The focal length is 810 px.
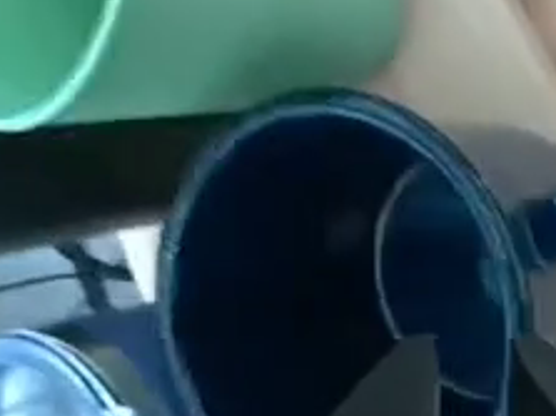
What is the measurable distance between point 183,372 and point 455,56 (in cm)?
12.2

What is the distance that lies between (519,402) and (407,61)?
0.563ft

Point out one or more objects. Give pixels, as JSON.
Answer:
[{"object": "black mug", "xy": [320, 280]}]

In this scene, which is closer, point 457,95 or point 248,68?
point 248,68

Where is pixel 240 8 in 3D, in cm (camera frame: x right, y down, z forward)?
(-0.8, -4.6, 19.0)

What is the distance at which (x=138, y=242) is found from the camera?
0.33 metres

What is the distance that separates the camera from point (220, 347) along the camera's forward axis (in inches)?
7.81

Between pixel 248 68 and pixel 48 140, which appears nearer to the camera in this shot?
pixel 248 68

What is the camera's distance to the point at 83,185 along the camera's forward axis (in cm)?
25.4

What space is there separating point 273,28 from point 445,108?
65 millimetres

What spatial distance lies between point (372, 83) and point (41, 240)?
114 mm

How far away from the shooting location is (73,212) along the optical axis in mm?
260

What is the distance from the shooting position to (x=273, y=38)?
20.6cm

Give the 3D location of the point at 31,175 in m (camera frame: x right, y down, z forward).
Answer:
(-0.067, -0.009, 0.236)

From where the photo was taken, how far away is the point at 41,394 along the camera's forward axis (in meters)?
0.20

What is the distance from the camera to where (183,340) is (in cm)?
19.1

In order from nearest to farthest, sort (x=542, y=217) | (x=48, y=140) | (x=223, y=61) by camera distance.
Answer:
(x=542, y=217) < (x=223, y=61) < (x=48, y=140)

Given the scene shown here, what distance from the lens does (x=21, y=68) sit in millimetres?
195
